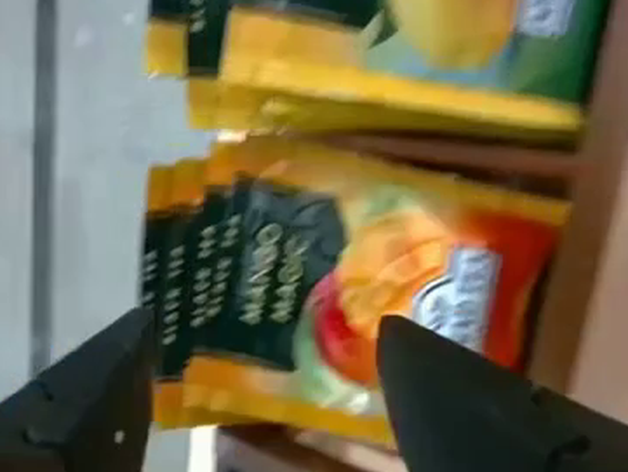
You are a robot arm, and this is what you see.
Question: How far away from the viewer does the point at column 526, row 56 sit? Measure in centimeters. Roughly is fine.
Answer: 12 cm

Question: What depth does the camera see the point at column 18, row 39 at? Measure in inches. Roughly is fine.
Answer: 53 in

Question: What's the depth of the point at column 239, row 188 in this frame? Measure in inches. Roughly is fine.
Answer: 5 in

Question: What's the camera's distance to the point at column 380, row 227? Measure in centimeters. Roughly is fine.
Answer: 13 cm

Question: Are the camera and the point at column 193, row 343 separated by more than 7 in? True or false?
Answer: False

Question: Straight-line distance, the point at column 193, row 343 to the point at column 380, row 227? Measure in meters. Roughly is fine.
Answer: 0.05 m

